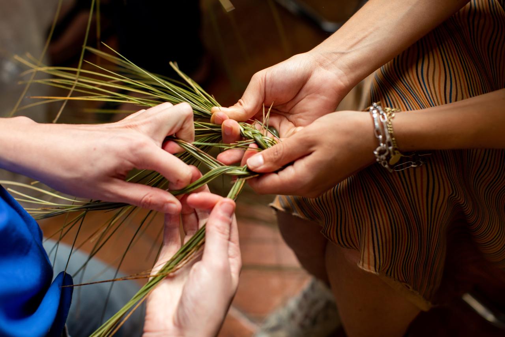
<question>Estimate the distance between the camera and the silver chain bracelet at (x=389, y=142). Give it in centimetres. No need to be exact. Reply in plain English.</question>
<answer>Seen from the camera, the silver chain bracelet at (x=389, y=142) lies at a depth of 63 centimetres.</answer>
